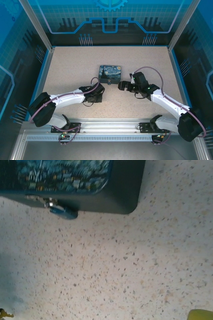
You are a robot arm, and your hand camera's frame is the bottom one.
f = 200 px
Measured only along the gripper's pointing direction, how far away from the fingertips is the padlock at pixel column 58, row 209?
153 mm along the approach axis.
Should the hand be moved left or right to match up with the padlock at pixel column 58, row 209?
The padlock at pixel column 58, row 209? left.
